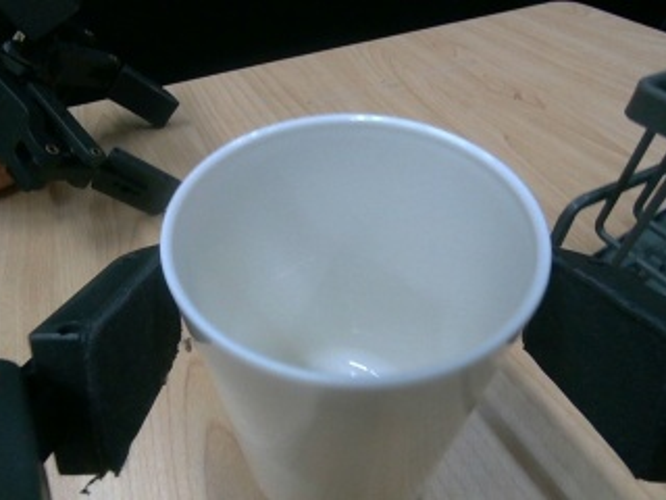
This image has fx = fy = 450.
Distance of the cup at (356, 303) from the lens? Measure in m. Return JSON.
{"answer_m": 0.143}

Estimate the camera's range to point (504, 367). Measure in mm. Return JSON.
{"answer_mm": 181}

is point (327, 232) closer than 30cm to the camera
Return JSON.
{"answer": true}

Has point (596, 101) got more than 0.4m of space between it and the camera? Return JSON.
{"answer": false}

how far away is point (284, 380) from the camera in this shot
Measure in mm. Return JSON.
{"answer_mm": 61}

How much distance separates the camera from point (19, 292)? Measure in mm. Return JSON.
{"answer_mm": 203}

